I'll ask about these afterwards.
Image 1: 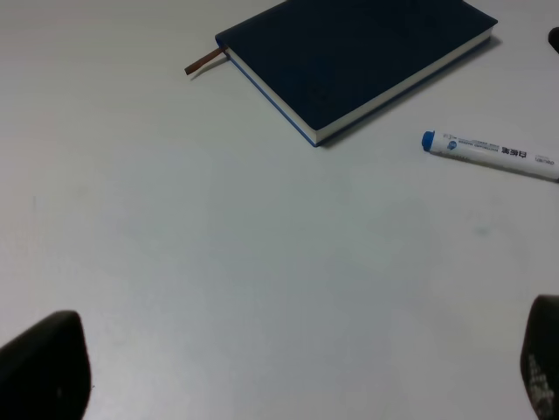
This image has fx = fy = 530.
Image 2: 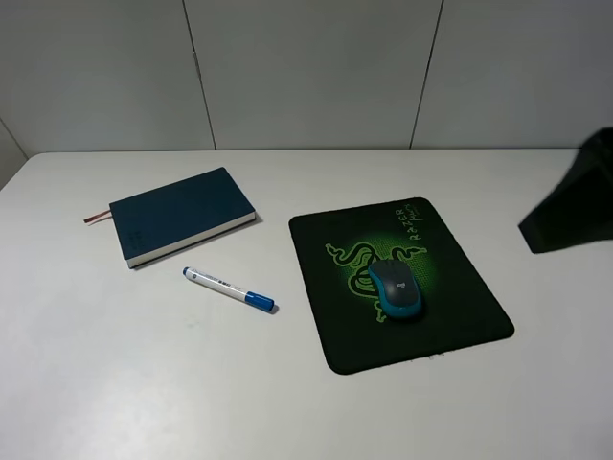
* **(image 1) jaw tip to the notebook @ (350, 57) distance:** 39.4 centimeters
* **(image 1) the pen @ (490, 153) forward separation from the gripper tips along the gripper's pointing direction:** 30.3 centimeters
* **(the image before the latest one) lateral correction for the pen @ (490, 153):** Right
